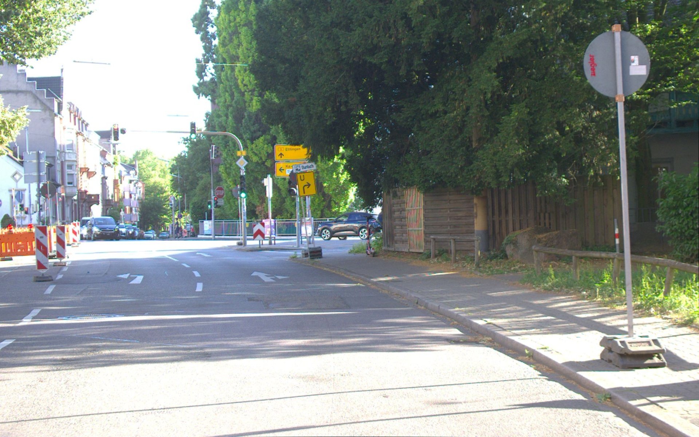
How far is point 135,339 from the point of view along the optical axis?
1475 cm

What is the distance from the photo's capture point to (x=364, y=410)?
9.08 metres

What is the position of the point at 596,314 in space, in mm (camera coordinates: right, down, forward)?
(3104, 1239, 15539)

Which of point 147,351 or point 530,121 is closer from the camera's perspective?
point 147,351

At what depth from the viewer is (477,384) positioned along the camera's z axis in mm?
10340

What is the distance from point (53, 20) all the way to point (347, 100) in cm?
1120

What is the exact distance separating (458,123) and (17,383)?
61.1ft

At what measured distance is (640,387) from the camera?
9.74 m

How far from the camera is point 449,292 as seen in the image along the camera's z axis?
2055 cm

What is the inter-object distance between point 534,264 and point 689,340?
43.0ft

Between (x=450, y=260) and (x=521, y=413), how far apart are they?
2014 cm

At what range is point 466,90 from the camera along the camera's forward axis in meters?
28.0

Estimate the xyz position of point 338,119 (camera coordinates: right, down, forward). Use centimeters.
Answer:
(-22, -236, 3123)

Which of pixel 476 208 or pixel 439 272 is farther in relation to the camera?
pixel 476 208

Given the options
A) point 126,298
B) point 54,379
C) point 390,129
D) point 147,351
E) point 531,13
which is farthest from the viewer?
point 390,129

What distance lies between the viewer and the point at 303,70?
36.8 m

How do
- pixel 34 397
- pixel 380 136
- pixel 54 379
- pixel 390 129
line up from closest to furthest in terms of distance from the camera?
1. pixel 34 397
2. pixel 54 379
3. pixel 380 136
4. pixel 390 129

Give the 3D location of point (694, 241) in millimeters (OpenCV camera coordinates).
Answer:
(6874, 548, 24658)

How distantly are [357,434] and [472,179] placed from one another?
20235 millimetres

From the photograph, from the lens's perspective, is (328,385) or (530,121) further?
(530,121)

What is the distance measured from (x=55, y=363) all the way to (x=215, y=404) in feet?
10.7

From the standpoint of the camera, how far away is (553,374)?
11.1 metres

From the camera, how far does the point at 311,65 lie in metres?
36.9
